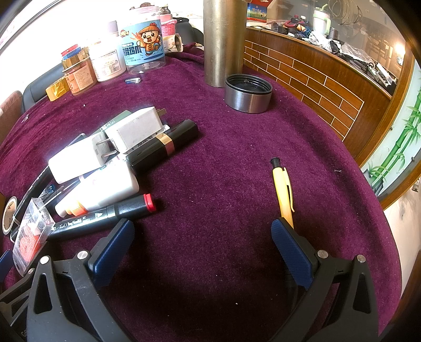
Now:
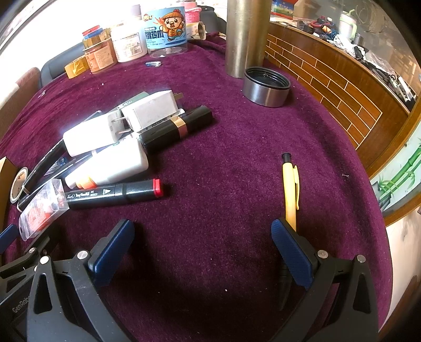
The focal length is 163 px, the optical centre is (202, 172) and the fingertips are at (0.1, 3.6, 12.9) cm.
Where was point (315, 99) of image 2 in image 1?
[297, 99]
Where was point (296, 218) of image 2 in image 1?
[292, 220]
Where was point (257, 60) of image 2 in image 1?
[236, 67]
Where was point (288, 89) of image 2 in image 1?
[270, 93]
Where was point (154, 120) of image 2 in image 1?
[139, 140]
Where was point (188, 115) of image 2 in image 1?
[173, 131]
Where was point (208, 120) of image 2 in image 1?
[194, 134]
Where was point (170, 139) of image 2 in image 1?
[158, 158]
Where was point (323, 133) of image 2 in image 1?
[310, 132]
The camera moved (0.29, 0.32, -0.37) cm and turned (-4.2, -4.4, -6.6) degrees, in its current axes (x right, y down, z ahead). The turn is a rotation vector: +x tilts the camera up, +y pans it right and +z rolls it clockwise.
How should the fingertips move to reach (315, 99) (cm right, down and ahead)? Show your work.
Match in image 1: (297, 99)
Lens distortion: too large to triangulate
Depth by eye: about 17.2 cm
Right of the camera: about 16.1 cm
Down from the camera: about -10.5 cm
From the fingertips = (right, down, depth) - fingertips = (16.1, -10.5, 17.2) - (0.1, 3.6, 12.9) = (16.0, -14.1, 4.3) cm
Between the fingers? no
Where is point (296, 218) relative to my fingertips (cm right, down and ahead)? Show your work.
Match in image 1: (292, 220)
Lens distortion: too large to triangulate
Depth by eye: about 11.0 cm
Right of the camera: about 7.5 cm
Down from the camera: about 3.6 cm
From the fingertips = (right, down, depth) - fingertips = (7.5, 3.6, 11.0) - (0.1, 3.6, 12.9) = (7.4, 0.0, -1.9) cm
Between the fingers? no
